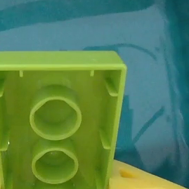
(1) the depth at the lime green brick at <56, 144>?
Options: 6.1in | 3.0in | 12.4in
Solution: 3.0in
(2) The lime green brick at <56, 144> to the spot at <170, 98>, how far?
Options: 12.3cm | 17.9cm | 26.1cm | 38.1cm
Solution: 12.3cm
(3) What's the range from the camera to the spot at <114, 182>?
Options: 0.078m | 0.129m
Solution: 0.078m
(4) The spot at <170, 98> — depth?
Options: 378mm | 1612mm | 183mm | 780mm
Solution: 183mm
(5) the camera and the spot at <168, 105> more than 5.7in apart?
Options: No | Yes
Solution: Yes
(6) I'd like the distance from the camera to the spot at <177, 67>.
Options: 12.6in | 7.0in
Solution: 7.0in
